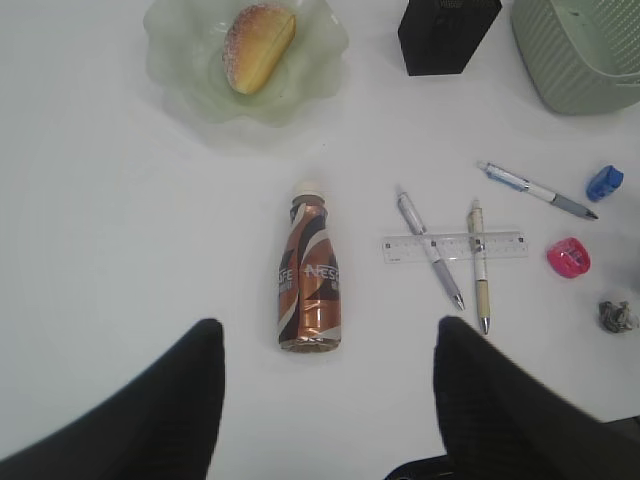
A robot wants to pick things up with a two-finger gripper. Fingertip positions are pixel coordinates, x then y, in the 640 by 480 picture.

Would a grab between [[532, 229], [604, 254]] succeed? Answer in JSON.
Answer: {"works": false, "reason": "slips"}

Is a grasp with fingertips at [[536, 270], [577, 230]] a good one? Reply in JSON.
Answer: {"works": true}

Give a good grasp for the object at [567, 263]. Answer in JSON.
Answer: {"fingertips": [[550, 235], [583, 284]]}

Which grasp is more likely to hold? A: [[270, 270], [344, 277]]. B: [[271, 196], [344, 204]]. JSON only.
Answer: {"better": "A", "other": "off_balance"}

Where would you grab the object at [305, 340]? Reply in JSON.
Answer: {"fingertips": [[269, 260], [345, 263]]}

